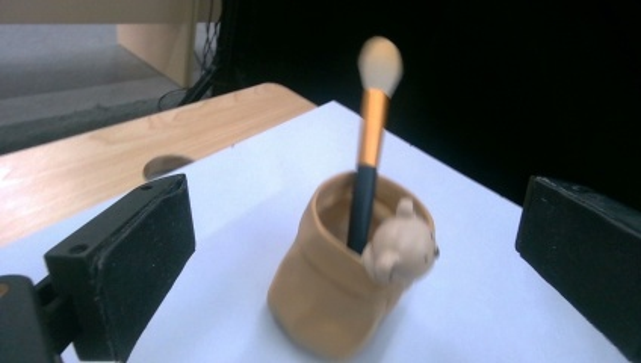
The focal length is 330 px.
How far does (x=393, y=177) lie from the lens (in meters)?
0.355

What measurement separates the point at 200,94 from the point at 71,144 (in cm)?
126.3

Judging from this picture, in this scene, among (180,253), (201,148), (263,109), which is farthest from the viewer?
(263,109)

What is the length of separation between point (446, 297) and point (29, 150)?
34.6cm

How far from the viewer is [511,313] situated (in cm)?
25.6

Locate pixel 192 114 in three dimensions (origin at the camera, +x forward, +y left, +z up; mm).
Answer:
(368, 144, 76)

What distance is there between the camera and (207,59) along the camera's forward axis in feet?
5.727

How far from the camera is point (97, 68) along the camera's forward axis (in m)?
1.688

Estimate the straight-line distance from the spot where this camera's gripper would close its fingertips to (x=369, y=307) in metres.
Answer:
0.067

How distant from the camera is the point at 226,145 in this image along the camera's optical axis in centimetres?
34.1

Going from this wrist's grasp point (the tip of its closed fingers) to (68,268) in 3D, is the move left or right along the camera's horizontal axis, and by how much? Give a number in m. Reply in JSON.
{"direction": "left", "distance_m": 0.052}

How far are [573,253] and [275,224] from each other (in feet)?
0.651

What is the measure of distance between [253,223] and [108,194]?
11.4 centimetres

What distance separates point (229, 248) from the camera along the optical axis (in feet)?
0.723

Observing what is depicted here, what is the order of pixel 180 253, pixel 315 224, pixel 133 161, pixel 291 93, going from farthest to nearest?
pixel 291 93
pixel 133 161
pixel 315 224
pixel 180 253

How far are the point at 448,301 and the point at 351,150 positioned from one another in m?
0.189

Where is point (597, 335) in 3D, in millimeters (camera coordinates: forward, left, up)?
(267, -227, -125)

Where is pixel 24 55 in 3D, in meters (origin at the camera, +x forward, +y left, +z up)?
(1.582, 1.434, 0.614)

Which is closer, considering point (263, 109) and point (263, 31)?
point (263, 109)

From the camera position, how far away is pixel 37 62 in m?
1.568

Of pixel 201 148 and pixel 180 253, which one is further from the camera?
pixel 201 148

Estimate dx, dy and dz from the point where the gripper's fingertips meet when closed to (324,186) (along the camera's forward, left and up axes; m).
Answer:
(0.063, 0.008, 0.005)

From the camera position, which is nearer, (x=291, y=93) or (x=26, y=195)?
(x=26, y=195)

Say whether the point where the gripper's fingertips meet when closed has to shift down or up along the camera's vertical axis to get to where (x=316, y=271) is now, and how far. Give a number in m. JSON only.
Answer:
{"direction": "down", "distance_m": 0.035}

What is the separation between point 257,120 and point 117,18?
1.317 metres

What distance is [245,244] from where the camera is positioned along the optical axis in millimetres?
227

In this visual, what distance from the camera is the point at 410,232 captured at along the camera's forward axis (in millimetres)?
132
